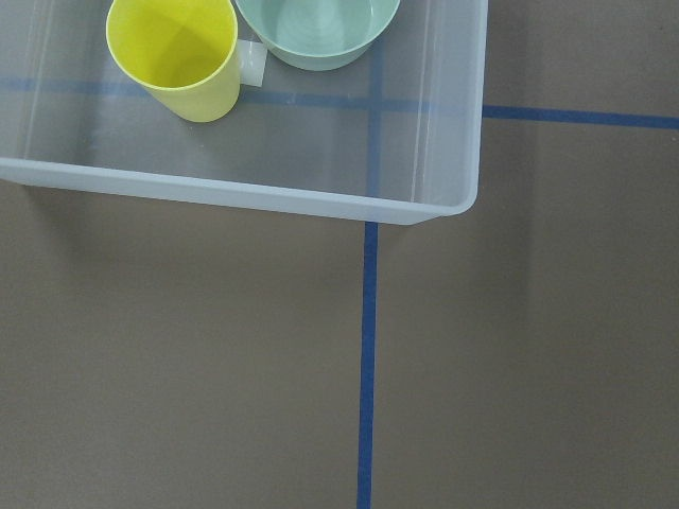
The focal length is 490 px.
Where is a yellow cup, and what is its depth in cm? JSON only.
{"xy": [174, 54], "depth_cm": 35.5}
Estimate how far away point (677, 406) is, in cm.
36.9
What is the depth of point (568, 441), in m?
0.362
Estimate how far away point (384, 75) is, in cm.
37.7
